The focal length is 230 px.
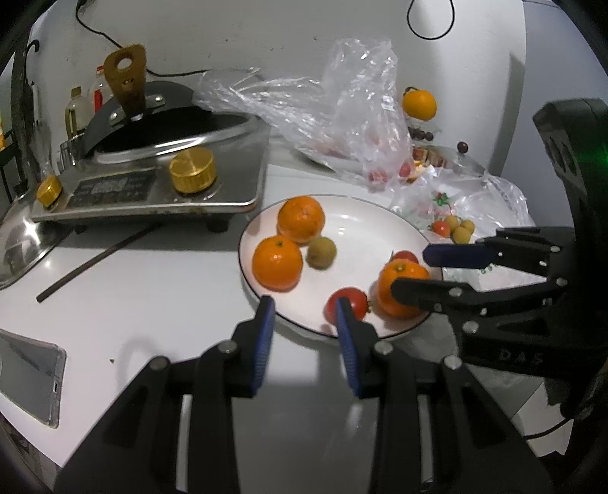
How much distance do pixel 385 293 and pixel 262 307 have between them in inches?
3.55

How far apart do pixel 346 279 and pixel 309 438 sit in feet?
0.431

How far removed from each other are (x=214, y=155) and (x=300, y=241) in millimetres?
122

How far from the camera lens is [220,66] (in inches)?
17.22

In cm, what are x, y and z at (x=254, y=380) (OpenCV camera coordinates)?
(-1.6, 4.6, 6.8)

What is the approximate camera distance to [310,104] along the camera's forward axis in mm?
371

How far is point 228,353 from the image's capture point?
7.4 centimetres

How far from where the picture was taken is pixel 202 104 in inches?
12.31

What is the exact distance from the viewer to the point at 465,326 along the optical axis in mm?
73

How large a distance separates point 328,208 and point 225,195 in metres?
0.122

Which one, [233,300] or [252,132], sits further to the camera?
[252,132]

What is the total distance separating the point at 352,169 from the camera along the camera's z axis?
1.211ft

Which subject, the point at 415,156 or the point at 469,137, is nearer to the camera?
the point at 415,156

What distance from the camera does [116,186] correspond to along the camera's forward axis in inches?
6.76

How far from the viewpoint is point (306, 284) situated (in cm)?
18.9

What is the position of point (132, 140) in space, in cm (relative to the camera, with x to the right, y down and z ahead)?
(-22.6, -14.0, 22.5)

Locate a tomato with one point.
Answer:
[351,300]

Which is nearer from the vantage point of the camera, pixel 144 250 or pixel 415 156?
pixel 144 250
